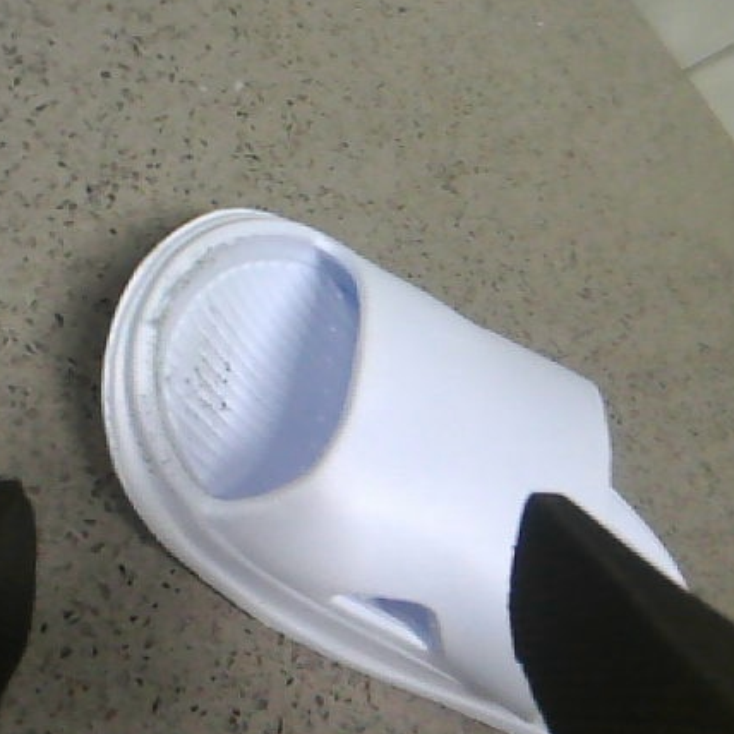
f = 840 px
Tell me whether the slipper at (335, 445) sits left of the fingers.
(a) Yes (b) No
(b)
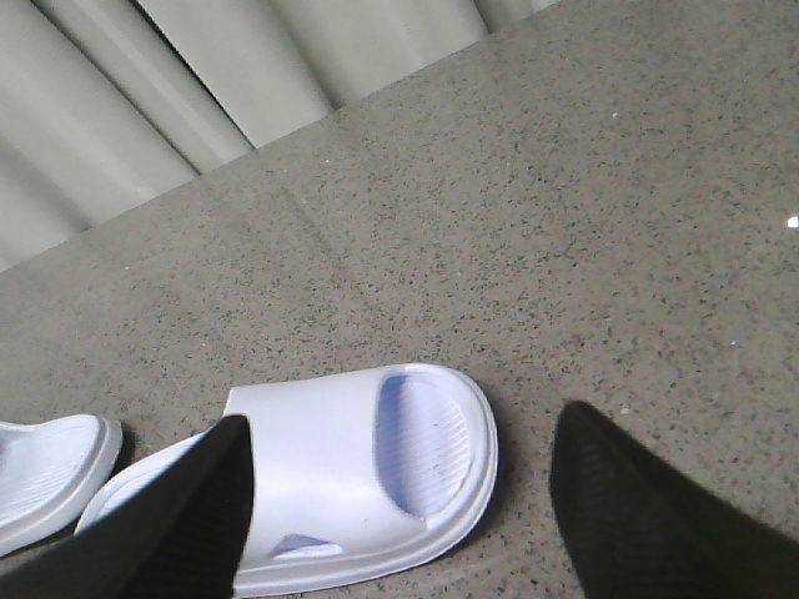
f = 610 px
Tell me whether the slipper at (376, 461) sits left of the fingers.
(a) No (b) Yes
(b)
